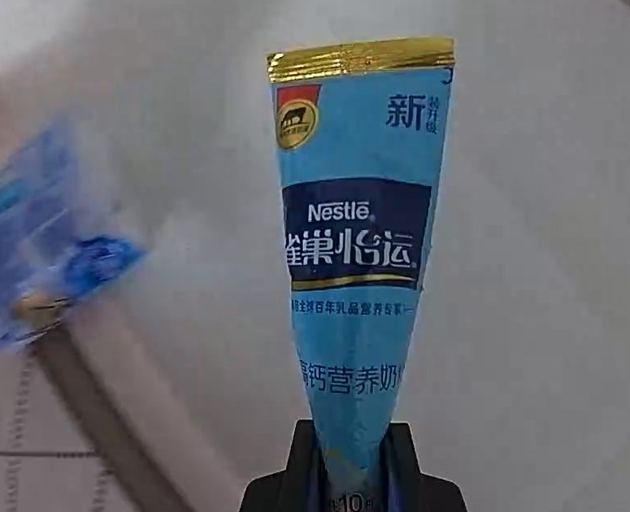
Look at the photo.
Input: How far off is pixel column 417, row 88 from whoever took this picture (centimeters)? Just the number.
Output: 8.5
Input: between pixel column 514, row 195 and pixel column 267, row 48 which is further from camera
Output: pixel column 267, row 48
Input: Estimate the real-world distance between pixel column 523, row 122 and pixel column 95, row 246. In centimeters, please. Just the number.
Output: 17.1
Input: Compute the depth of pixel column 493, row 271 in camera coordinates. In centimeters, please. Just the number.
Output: 16.9
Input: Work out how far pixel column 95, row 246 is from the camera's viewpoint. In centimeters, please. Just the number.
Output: 18.6
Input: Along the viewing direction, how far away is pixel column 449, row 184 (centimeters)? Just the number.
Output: 17.6
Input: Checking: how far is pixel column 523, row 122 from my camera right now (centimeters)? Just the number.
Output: 17.4
